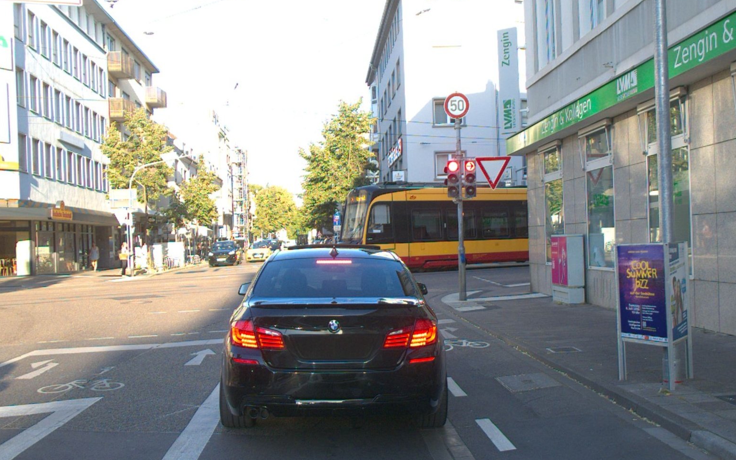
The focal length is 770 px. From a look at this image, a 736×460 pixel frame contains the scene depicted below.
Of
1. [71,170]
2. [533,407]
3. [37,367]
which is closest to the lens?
[533,407]

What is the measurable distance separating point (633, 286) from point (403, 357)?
289 cm

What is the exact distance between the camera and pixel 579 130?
1510 cm

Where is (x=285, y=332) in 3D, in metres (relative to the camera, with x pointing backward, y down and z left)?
(-5.61, 0.72, 0.60)

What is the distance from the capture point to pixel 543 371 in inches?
334

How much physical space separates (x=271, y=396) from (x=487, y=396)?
2.78 m

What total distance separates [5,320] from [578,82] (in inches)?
501

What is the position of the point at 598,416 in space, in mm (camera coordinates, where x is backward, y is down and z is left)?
(-6386, 1474, -1912)

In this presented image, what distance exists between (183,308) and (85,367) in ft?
26.5

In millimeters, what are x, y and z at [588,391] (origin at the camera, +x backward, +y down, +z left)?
(-7351, 1471, -2102)

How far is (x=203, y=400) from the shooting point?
744cm

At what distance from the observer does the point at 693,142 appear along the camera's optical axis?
35.6ft

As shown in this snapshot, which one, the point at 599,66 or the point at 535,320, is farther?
the point at 599,66

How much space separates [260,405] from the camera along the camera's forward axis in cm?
551

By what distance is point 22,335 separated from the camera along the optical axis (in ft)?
43.4

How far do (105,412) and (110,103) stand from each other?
4945 cm

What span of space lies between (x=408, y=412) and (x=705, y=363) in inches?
162

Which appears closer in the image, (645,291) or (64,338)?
(645,291)

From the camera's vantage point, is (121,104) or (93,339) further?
(121,104)

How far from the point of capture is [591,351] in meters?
9.26

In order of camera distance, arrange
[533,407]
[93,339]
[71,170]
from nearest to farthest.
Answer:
[533,407] → [93,339] → [71,170]

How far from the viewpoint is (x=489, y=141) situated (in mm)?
47297

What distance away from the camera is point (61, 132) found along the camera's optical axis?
139 ft
